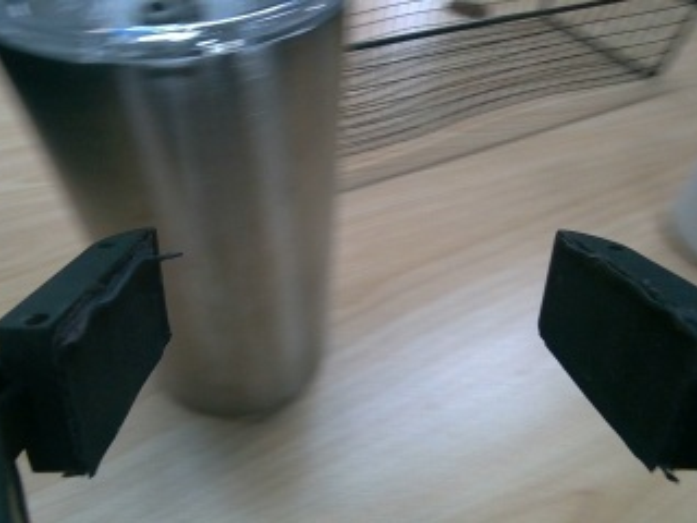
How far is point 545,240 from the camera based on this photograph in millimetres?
289

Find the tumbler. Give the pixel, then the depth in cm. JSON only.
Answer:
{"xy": [212, 197], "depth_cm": 12.0}

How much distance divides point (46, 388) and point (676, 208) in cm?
33.9

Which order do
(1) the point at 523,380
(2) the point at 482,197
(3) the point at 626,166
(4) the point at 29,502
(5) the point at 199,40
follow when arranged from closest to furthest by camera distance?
(5) the point at 199,40
(4) the point at 29,502
(1) the point at 523,380
(2) the point at 482,197
(3) the point at 626,166

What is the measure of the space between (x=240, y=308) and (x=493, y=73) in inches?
14.16

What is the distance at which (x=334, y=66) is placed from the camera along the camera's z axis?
0.120 meters

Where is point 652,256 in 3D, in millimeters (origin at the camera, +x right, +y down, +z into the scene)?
(179, -3, 286)

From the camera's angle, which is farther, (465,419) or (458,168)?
(458,168)

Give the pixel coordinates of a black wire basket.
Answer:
(517, 75)

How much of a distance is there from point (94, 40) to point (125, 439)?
165mm

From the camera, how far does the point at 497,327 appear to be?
0.246 meters

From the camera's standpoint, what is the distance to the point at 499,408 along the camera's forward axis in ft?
0.715

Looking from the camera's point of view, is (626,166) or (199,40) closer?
(199,40)

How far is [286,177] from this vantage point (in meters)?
0.128

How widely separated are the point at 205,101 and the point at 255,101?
11 mm

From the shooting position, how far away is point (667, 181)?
1.097ft

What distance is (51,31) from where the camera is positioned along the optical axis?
0.095m

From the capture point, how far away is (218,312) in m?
0.153

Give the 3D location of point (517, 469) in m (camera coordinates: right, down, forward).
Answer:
(0.070, 0.087, 0.200)
